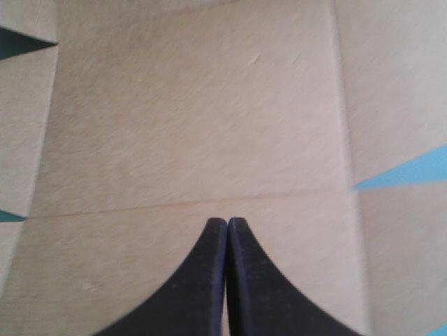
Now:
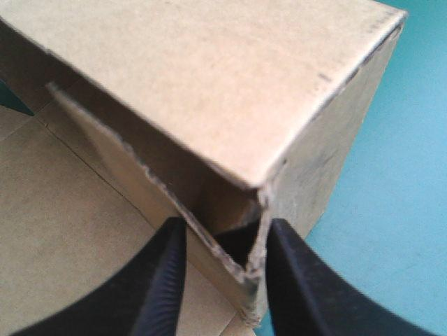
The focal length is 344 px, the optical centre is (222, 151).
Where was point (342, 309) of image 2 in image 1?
on the gripper
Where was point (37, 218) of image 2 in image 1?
[36, 70]
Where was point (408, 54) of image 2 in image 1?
out of view
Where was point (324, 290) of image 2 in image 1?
on the gripper
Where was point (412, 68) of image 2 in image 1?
out of view
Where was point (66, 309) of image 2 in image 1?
on the gripper
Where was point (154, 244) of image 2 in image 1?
on the gripper
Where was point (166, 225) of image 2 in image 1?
on the gripper
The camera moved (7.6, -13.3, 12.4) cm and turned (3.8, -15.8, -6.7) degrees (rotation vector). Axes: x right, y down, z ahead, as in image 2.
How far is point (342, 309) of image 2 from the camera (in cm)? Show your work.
Match in image 1: it moves with the camera, so can't triangulate
Estimated depth ≈ 6.9 cm
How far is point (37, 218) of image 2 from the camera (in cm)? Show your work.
Match in image 1: (36, 70)
Lens distortion: small
Without the rotation = (36, 70) rotated by (-3.8, 15.8, 6.7) degrees = (155, 87)
Shift in y = 87 − 218 = -131 px
Pixels from centre = 87 − 151 = -64 px
Depth = (focal length × move down − pixels from centre × move ahead) / shift = (344 × (-13.3) − (-64) × 12.4) / (-131) = (-4575.2 − (-793.6)) / (-131) = -3781.6 / (-131) = 28.9 cm
